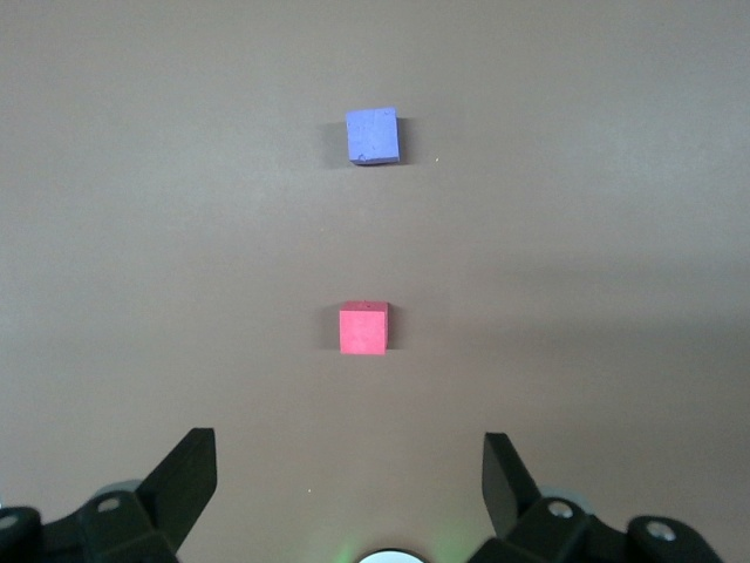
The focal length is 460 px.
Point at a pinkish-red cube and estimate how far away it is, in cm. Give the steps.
Pixel: (363, 327)
Endpoints: (339, 327), (388, 327)
Apparent size = 388 - 339 = 49 px
Actual size ~ 6.5 cm
Distance from the camera = focal length * actual size / apparent size = 460 * 6.5 / 49 = 61.0 cm
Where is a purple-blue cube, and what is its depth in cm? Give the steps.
Pixel: (373, 136)
Endpoints: (370, 109), (375, 164)
Apparent size = sqrt((375 - 370)**2 + (164 - 109)**2) = 55 px
Actual size ~ 6.5 cm
Distance from the camera = focal length * actual size / apparent size = 460 * 6.5 / 55 = 54.4 cm
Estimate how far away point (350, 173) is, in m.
0.619
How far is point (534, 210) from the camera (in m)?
0.612
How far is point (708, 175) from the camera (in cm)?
59.0
